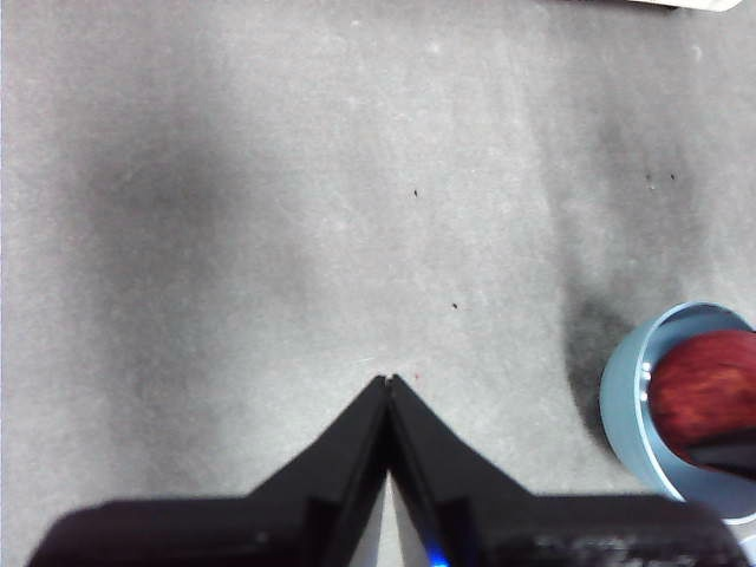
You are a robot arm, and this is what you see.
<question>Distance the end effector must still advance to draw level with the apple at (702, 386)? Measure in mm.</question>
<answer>137 mm.</answer>
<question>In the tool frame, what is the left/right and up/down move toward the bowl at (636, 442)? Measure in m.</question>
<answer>Right by 0.129 m; down by 0.105 m.</answer>
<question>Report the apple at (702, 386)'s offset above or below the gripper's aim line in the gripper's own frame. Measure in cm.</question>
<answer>Down by 7.6 cm.</answer>
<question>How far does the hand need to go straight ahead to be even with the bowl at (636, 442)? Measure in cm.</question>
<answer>13.0 cm.</answer>
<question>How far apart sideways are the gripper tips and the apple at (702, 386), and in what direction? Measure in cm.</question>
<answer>Right by 16.2 cm.</answer>
